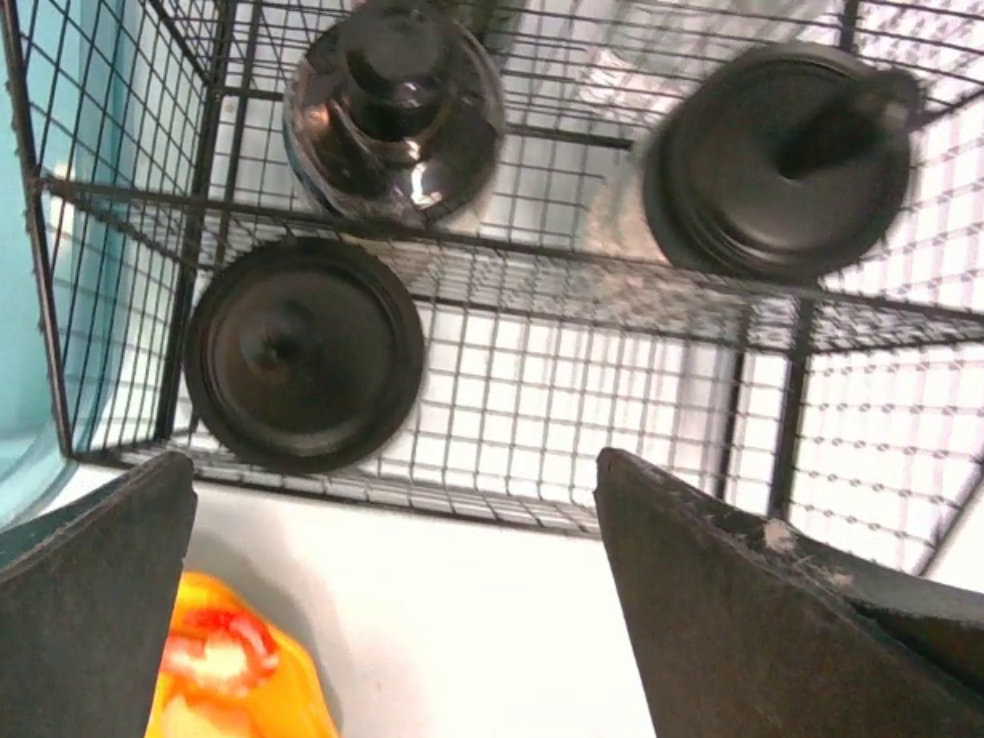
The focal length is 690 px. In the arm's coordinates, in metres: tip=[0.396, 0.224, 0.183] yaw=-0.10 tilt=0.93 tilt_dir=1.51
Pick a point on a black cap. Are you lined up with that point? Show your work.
Black cap: at (303, 344)
Where the gripper would land if it went straight down: (417, 441)
Gap right in the picture ≈ -0.024 m
Gap up in the picture ≈ 0.029 m
Picture right, in the arm's axes = (cos(yaw), sin(yaw)) = (cos(-0.10), sin(-0.10)) = (0.995, -0.100)
Picture up, in the arm's axes = (-sin(yaw), cos(yaw)) = (0.100, 0.995)
Move = gap right × picture right + gap up × picture up = -0.024 × (0.995, -0.100) + 0.029 × (0.100, 0.995) = (-0.021, 0.031) m
Target = tip + move = (0.396, 0.224) + (-0.021, 0.031) = (0.375, 0.255) m
Distance to move = √((-0.021)² + 0.031²) = 0.037 m
Lined up (within 0.02 m)? 0.037 ≥ 0.02, so no
